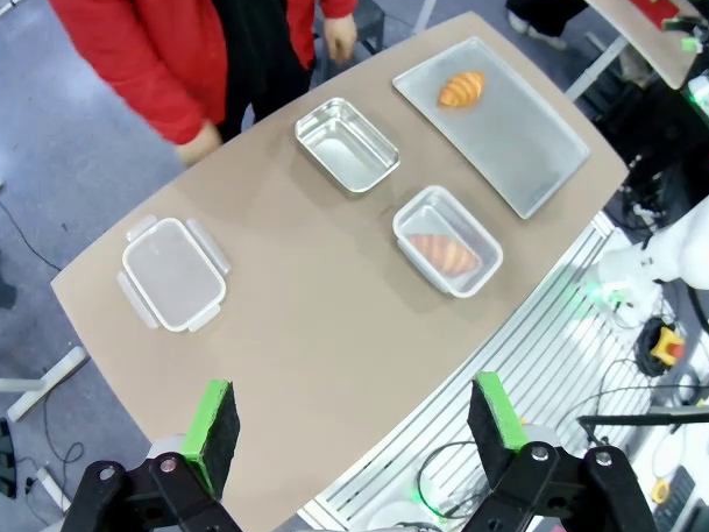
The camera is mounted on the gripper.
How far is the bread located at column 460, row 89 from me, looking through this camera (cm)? Depth: 83.5cm.
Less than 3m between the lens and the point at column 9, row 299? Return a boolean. true
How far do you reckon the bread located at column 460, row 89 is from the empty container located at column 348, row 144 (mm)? Just about 282mm.
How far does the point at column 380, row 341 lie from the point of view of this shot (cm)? Roughly 71.1cm from the viewpoint.
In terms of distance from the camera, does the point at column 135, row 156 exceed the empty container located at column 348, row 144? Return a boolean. true
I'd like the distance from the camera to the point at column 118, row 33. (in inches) That's 17.9in.
